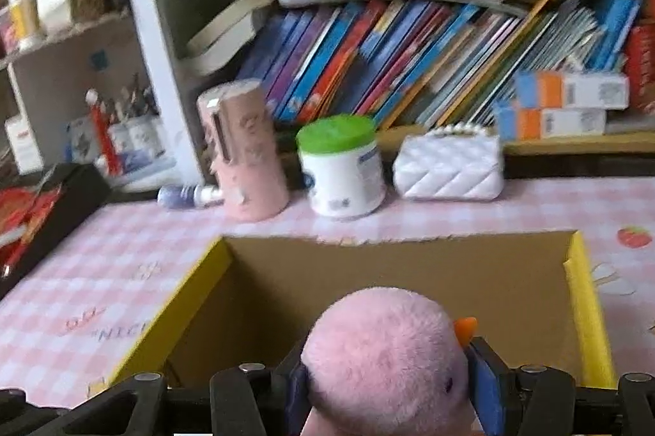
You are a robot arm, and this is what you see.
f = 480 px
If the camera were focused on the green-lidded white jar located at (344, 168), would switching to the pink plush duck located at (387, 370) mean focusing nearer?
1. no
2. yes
2
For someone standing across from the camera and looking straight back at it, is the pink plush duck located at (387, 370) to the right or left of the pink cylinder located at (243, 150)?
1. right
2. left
2
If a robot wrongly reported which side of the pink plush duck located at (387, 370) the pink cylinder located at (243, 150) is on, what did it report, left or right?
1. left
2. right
2
